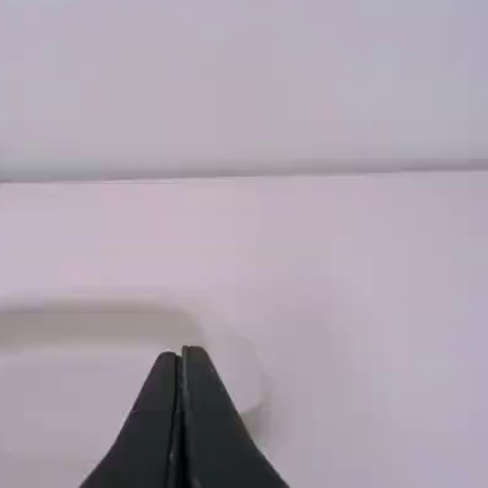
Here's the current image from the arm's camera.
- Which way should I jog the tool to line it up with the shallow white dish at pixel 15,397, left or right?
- left
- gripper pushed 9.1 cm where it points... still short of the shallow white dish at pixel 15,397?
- yes
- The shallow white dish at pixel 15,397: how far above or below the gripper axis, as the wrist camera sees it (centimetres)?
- down 18 cm
